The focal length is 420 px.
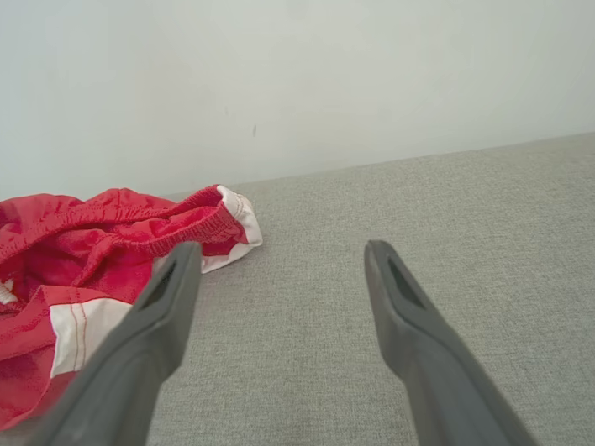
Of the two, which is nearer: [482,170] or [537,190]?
[537,190]

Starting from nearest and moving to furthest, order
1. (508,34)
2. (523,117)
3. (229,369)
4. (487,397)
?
1. (487,397)
2. (229,369)
3. (508,34)
4. (523,117)

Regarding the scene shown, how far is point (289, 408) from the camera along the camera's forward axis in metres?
0.207

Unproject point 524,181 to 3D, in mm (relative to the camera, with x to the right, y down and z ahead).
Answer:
(184, -33, 333)

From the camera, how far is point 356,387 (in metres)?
0.209

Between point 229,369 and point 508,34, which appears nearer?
point 229,369

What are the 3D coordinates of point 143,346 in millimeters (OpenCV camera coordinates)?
(-29, 23, 77)

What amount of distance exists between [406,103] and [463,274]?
340mm

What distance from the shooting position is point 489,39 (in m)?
0.488

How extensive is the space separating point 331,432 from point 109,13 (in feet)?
1.757

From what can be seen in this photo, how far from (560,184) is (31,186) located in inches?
28.01

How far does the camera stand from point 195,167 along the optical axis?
610mm

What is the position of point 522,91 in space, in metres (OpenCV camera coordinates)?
(0.286, -0.168, 0.517)

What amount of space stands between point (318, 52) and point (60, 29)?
13.11 inches

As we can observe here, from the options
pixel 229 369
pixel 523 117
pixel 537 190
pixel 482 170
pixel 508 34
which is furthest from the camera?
pixel 523 117

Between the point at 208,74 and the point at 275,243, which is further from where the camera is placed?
the point at 208,74

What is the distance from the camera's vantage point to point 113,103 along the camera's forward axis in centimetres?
56.3

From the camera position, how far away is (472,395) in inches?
2.66

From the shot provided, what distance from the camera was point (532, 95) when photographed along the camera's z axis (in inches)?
20.43

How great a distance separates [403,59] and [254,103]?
20.1cm

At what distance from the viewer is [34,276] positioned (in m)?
0.287

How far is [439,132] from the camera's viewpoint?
555mm

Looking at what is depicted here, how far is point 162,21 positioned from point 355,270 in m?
0.417
